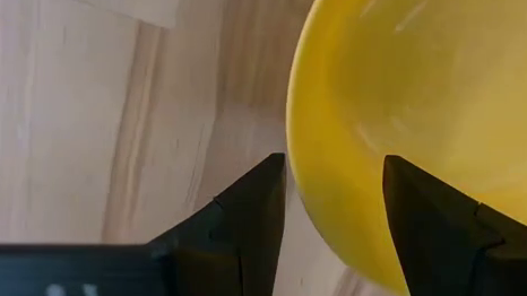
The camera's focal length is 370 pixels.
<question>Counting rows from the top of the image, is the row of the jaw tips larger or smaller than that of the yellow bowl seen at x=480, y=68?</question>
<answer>larger</answer>
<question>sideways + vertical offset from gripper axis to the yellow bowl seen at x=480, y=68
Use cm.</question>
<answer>4.4 to the right / 2.8 up</answer>
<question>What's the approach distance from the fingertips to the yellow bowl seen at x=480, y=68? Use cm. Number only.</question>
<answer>1.7</answer>
